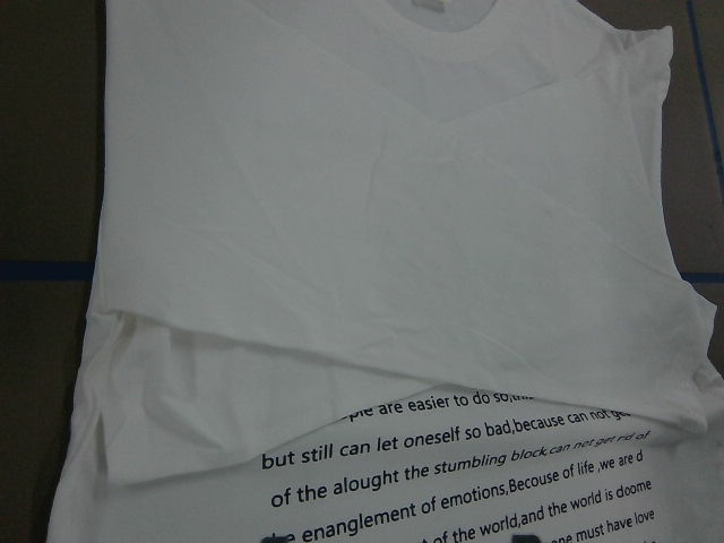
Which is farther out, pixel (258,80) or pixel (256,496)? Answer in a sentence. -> Pixel (258,80) lies farther out.
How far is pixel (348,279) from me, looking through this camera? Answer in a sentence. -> That's 34.0 cm.
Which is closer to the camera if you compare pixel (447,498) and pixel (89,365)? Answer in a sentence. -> It's pixel (89,365).
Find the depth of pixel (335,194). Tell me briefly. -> Roughly 34.8 cm from the viewpoint.
